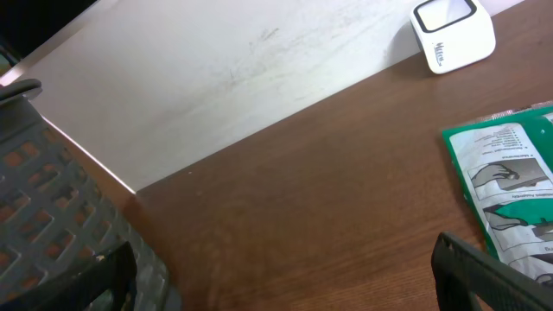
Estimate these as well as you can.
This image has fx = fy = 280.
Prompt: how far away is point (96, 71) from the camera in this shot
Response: 58.9 cm

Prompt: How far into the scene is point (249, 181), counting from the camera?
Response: 49.5 cm

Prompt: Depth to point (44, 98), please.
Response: 62.4 cm

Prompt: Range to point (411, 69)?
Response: 51.1 cm

